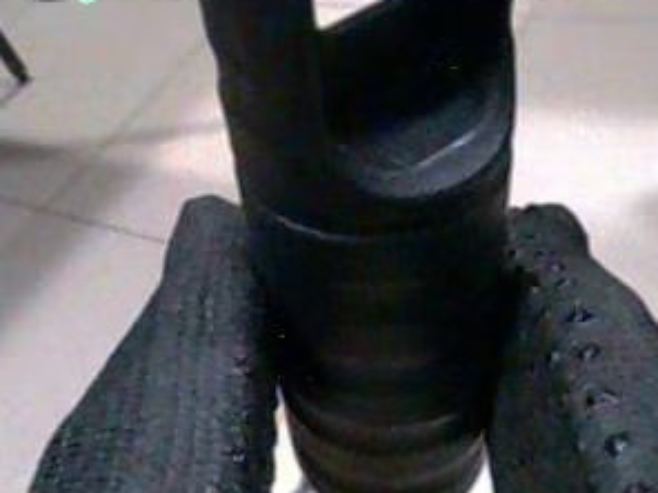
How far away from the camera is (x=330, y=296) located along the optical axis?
0.075m

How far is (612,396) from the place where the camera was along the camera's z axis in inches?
2.65

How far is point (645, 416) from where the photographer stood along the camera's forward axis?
6.5cm

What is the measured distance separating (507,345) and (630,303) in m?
0.012

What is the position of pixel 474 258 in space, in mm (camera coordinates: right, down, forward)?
(12, 1, 74)

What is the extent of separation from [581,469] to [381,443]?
0.028m

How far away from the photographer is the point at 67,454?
0.214 feet

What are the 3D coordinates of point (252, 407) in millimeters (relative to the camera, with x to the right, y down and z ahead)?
(-6, 12, 68)

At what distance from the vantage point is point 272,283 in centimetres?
7.8

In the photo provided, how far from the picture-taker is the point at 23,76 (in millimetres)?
1494

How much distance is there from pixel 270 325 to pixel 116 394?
1.6 cm

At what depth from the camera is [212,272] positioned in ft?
0.256

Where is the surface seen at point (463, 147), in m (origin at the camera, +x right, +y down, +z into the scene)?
(0.010, -0.008, 0.069)

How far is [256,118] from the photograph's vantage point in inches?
2.63

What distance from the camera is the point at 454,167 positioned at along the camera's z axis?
0.068m

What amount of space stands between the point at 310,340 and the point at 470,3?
32 millimetres
